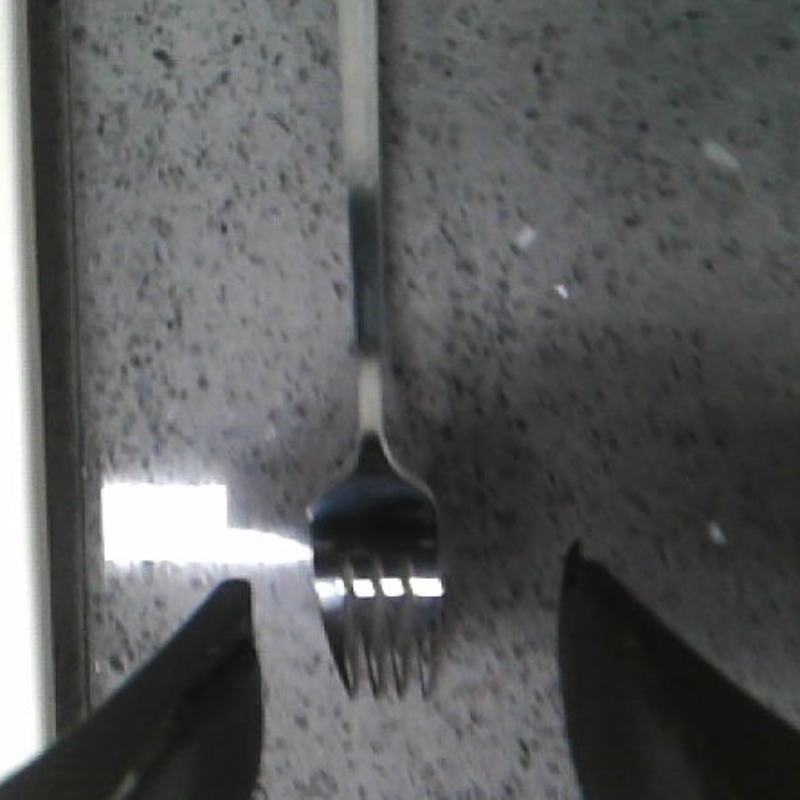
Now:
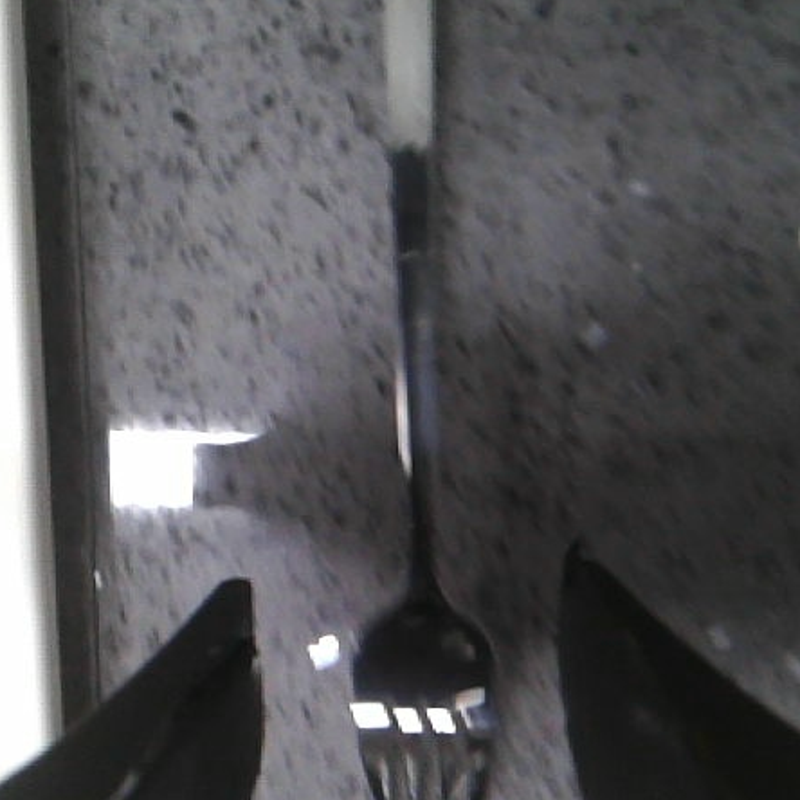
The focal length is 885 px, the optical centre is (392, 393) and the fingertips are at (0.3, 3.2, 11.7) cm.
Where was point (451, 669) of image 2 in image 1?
[400, 527]
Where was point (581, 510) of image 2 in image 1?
[517, 396]
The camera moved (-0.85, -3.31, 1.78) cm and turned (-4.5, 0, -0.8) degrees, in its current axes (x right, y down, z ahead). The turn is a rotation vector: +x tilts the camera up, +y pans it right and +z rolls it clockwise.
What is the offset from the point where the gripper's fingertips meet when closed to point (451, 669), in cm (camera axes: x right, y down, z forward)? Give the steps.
Match in image 1: (400, 527)
Lens distortion: small
Without the rotation = (400, 527) rotated by (4.5, 0, 0.8) degrees = (399, 457)
Parallax in y = 457 - 669 = -212 px
Pixels from centre = 457 - 393 = 64 px
Depth = (focal length · move down - pixels from centre · move ahead) / parallax = (885 · (-3.31) - 64 · 1.78) / (-212) = (-2929.35 - 113.92) / (-212) = -3043.27 / (-212) = 14.4 cm
Right of the camera = (x - centre x) · depth / focal length = (451 - 392) · 14.4 / 885 = 1.0 cm
Down from the camera = (y - centre y) · depth / focal length = (669 - 393) · 14.4 / 885 = 4.5 cm
From the fingertips = (right, down, depth) - fingertips = (1.0, 4.5, 14.4) - (0.3, 3.2, 11.7) = (0.7, 1.3, 2.7) cm
Between the fingers? no
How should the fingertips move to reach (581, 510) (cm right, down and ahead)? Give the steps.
Match in image 1: (517, 396)
Lens distortion: small
Without the rotation = (517, 396) rotated by (4.5, 0, 0.8) degrees = (518, 328)
Parallax in y = 328 - 510 = -182 px
Pixels from centre = 328 - 393 = -65 px
Depth = (focal length · move down - pixels from centre · move ahead) / parallax = (885 · (-3.31) - (-65) · 1.78) / (-182) = (-2929.35 - (-115.7)) / (-182) = -2813.65 / (-182) = 15.5 cm
Right of the camera = (x - centre x) · depth / focal length = (581 - 392) · 15.5 / 885 = 3.3 cm
Down from the camera = (y - centre y) · depth / focal length = (510 - 393) · 15.5 / 885 = 2.0 cm
From the fingertips = (right, down, depth) - fingertips = (3.3, 2.0, 15.5) - (0.3, 3.2, 11.7) = (3.0, -1.2, 3.8) cm
Between the fingers? no
